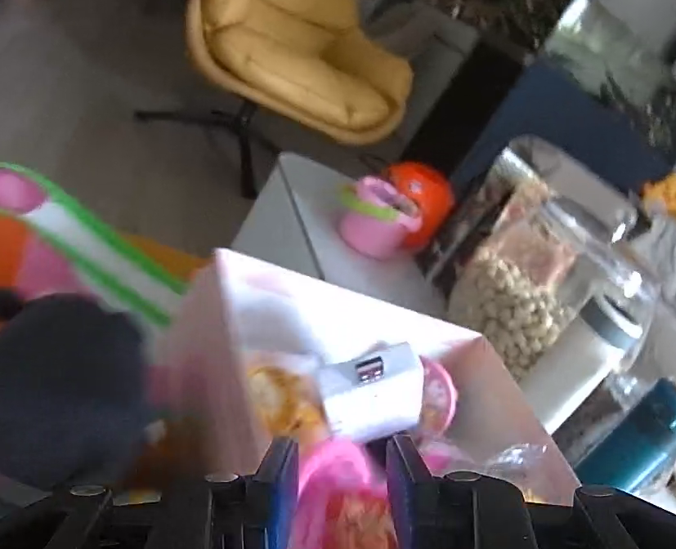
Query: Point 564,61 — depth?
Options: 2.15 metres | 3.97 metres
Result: 2.15 metres
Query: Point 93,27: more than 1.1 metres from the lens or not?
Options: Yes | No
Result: Yes
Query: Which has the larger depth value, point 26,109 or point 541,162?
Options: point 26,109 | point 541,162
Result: point 541,162
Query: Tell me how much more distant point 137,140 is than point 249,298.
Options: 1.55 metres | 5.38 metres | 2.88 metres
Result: 1.55 metres
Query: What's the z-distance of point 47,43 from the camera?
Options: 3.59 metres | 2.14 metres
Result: 2.14 metres
